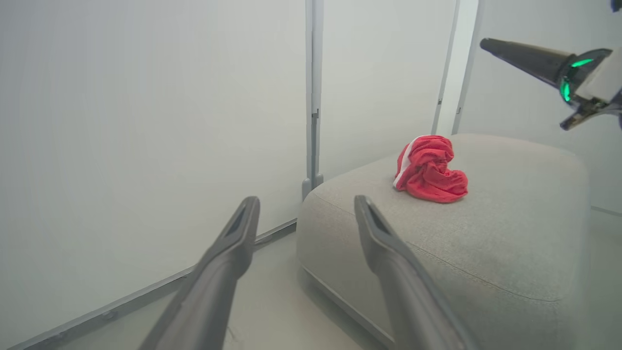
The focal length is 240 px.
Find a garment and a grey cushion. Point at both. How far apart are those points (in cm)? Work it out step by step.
Garment: pixel (437, 183), depth: about 48.9 cm
Grey cushion: pixel (495, 242), depth: about 37.9 cm
Gap across the image: about 9.7 cm
Depth gap = 48.9 - 37.9 = 11.0 cm
Total distance = sqrt(gap across the image^2 + depth gap^2) = sqrt(9.7^2 + 11.0^2) = 14.7 cm
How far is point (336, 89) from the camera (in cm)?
92.1
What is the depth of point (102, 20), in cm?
42.0
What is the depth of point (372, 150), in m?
1.224
